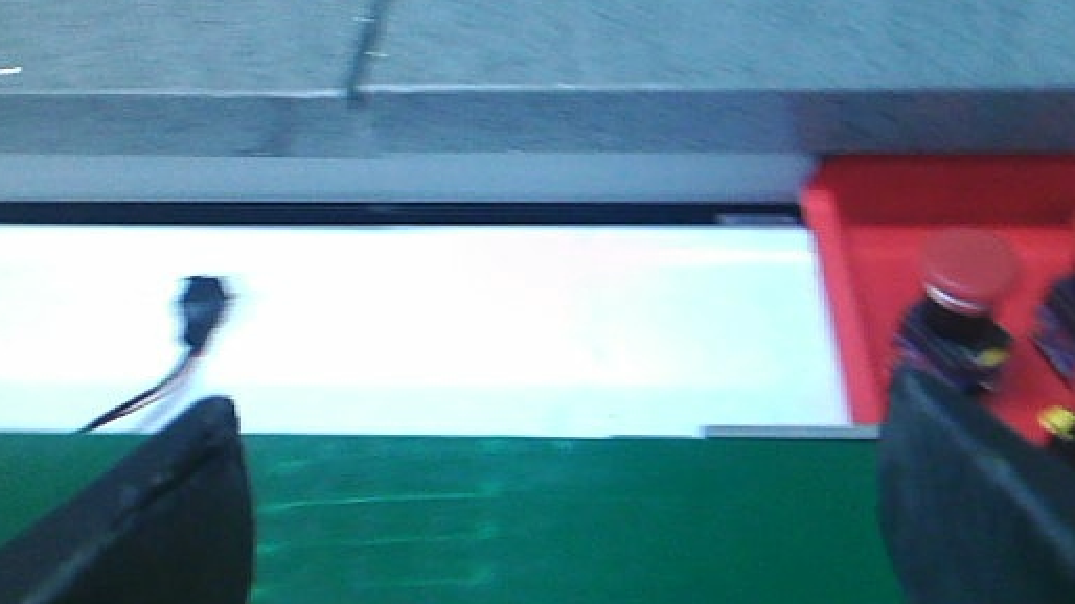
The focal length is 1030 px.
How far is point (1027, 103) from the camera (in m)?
0.457
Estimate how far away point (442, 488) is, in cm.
34.6
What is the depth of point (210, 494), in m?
0.102
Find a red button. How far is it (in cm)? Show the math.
Location: (969, 266)
Opposite edges: (923, 270), (1017, 270)
Apparent size = 1017 − 923 = 94 px
Actual size ≈ 3.4 cm
Distance from the camera = focal length × actual size / apparent size = 1030 × 3.4 / 94 = 37.3 cm
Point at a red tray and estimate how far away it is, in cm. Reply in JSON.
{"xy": [873, 205], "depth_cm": 51.2}
